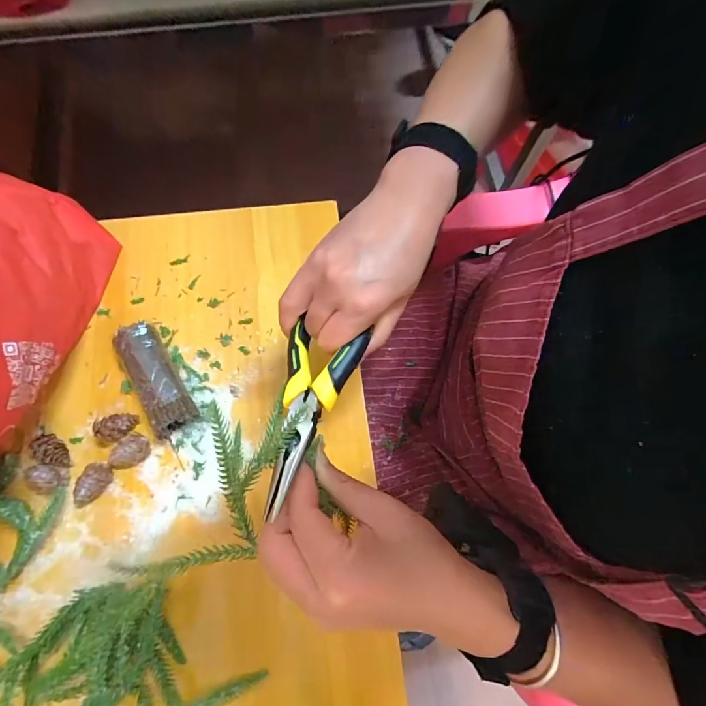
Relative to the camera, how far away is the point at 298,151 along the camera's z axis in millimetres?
653

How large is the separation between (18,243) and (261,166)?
45.4cm

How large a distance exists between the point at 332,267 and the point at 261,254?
0.684 ft

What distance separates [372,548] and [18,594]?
0.327m

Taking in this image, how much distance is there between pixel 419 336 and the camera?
0.436 metres

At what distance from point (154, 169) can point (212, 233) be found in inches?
13.48

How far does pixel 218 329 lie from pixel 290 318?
15.0cm

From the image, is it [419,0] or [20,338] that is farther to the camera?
[419,0]

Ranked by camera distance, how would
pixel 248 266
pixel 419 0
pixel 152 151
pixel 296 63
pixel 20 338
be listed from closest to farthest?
pixel 20 338 → pixel 248 266 → pixel 419 0 → pixel 296 63 → pixel 152 151

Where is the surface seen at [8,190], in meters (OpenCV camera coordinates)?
(-0.296, -0.140, 0.330)

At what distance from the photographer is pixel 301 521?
0.628 feet

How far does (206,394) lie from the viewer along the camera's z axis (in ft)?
1.192

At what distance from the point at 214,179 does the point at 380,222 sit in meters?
0.568

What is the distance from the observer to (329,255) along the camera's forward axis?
0.772 feet

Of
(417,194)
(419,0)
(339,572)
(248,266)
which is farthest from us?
(419,0)

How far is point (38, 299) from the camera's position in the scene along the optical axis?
309 millimetres

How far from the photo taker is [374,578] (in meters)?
0.178

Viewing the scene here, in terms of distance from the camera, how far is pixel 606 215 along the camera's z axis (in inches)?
7.86

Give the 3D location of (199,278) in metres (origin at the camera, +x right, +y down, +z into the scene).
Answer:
(-0.161, -0.078, 0.401)

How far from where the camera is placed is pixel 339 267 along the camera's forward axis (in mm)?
230

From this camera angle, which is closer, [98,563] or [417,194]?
[417,194]

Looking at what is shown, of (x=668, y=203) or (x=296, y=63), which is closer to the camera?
(x=668, y=203)

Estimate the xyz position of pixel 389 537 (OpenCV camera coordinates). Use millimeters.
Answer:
(19, 94, 197)
